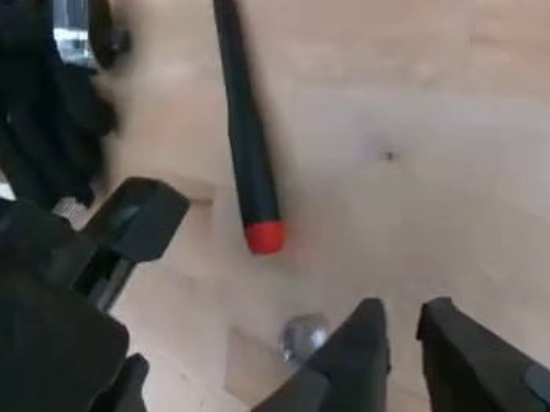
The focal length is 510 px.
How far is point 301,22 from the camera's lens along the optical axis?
19.1 cm

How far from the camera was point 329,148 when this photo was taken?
0.588 ft

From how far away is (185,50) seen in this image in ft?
0.81

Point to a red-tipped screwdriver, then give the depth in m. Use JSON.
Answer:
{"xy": [242, 121], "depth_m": 0.202}

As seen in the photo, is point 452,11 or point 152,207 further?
point 152,207

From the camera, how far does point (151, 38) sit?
272mm

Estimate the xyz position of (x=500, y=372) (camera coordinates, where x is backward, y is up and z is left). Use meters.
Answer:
(-0.065, -0.023, -0.031)

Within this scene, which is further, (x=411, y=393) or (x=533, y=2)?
(x=411, y=393)

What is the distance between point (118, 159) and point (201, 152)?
0.08m

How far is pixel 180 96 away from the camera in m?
0.25

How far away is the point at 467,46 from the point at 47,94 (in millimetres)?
241

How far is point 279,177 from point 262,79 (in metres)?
0.04

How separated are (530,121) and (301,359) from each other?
0.384 ft

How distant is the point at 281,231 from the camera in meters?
0.19

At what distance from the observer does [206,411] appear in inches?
9.26

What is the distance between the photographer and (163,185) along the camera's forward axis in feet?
0.57

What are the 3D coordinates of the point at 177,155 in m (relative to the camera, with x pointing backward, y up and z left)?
(-0.253, 0.024, 0.045)

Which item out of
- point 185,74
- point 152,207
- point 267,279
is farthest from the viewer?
point 185,74
